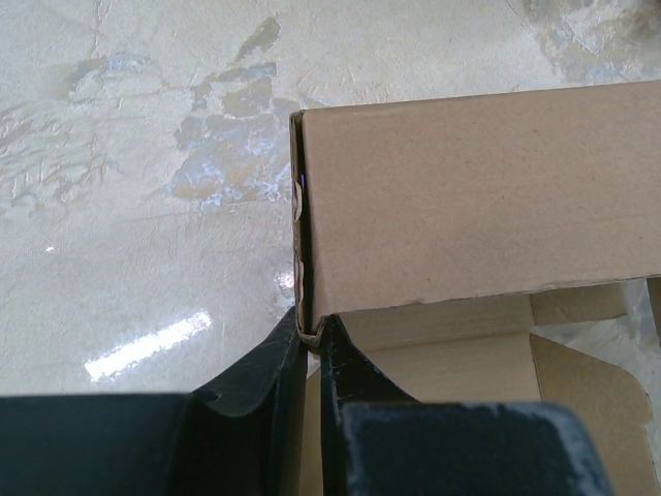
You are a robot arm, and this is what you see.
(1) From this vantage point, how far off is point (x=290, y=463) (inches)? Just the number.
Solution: 3.5
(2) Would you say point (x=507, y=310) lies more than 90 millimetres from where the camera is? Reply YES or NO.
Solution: YES
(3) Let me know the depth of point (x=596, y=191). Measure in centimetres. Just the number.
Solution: 9.7
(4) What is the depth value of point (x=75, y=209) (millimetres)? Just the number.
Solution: 200
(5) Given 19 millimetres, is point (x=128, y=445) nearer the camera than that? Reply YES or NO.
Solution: NO
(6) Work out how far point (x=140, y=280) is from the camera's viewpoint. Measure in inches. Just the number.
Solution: 7.7
